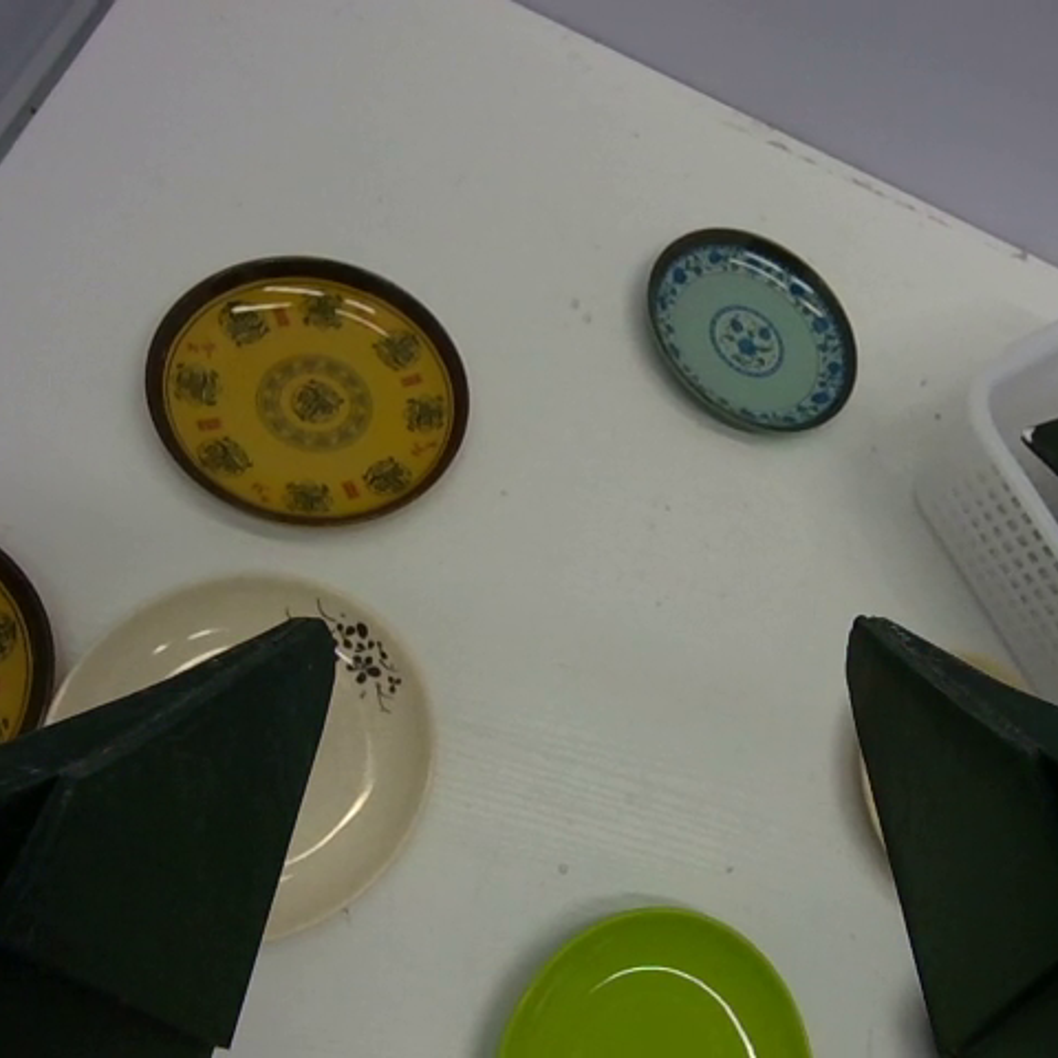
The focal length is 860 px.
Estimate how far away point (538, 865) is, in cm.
39.1
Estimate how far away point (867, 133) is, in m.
0.636
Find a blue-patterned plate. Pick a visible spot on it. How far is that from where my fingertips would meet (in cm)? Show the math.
Where the fingertips would meet: at (586, 636), depth ~ 14.9 cm
Blue-patterned plate: at (754, 331), depth ~ 55.8 cm
Forward = object depth - fingertip depth = 55.8 - 14.9 = 40.9 cm
Right of the fingertips ~ 9.3 cm
Down from the fingertips ~ -15.2 cm
Total distance = sqrt(forward**2 + right**2 + down**2) = sqrt(40.9**2 + 9.3**2 + (-15.2)**2) = 44.6 cm
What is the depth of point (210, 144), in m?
0.465
